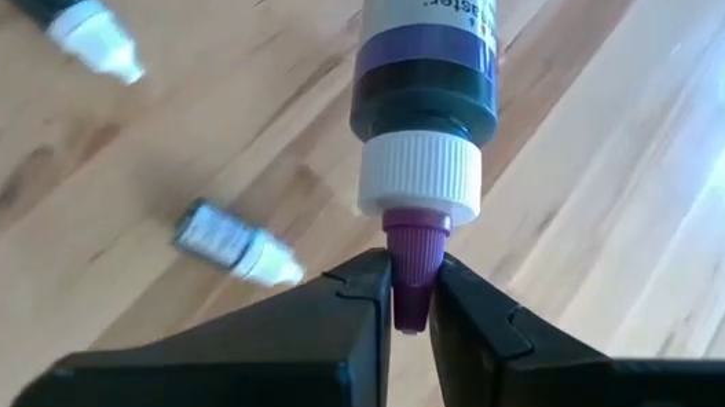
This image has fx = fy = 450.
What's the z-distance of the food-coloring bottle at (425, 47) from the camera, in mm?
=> approx. 94 mm
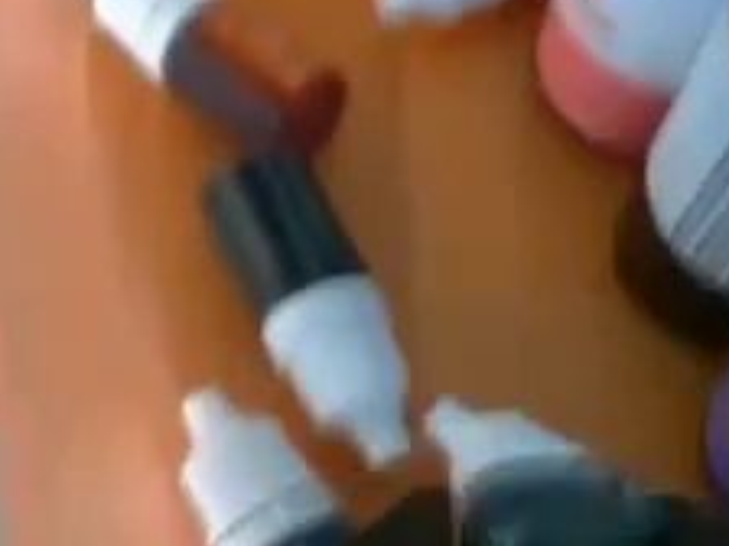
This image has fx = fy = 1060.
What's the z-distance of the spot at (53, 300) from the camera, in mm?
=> approx. 167 mm
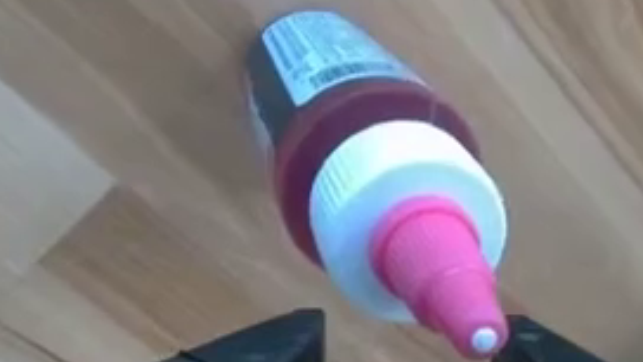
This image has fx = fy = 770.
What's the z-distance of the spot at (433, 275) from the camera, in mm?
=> approx. 94 mm
